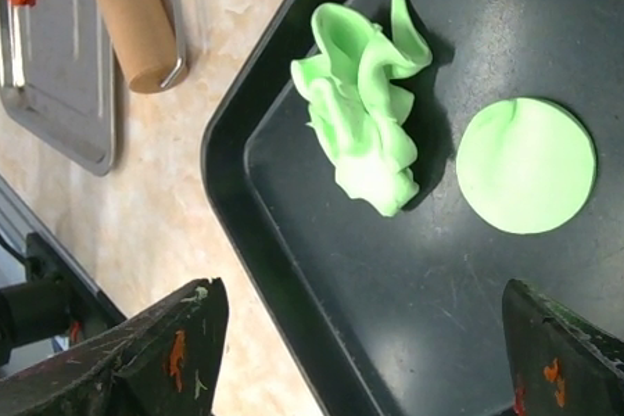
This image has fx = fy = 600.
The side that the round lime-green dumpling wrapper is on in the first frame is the right.
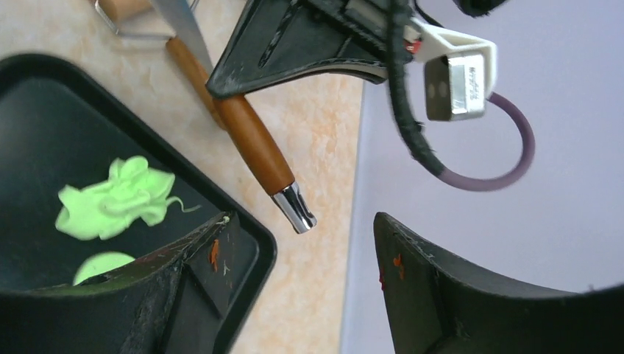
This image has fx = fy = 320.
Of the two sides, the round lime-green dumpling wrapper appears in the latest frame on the left.
